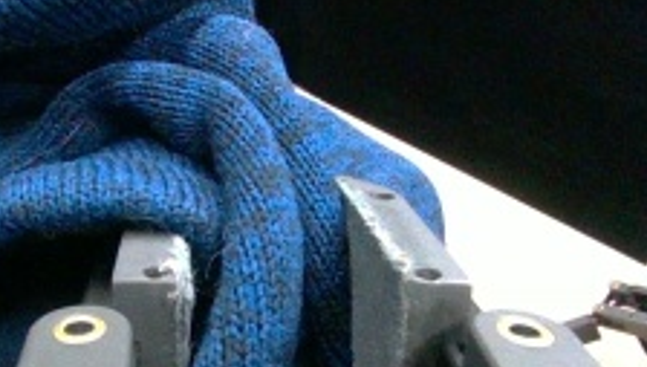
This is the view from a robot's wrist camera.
Compare the depth of the spot at 21,226 and the spot at 275,105. Which is farther? -> spot at 275,105
Along the viewing direction, how far away is the spot at 463,192? Use cm. -> 69.4
What is the Euclidean distance between the spot at 252,310 and the spot at 192,241? Use cm. -> 1.4
Find the distance between the spot at 252,310 and the camera. Use cm. -> 8.0
what is distance of the spot at 145,189 to the camera
Use cm. -> 8.6
Next, the distance between the spot at 275,105 and the spot at 21,226. Use cm. -> 4.5
